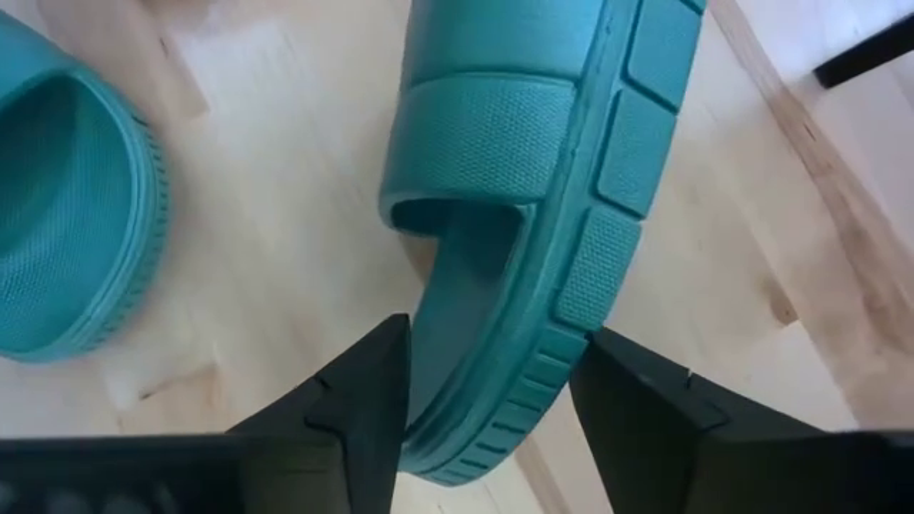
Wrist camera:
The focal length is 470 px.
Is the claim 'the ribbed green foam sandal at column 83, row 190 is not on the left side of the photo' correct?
no
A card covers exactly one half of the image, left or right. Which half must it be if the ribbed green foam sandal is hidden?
left
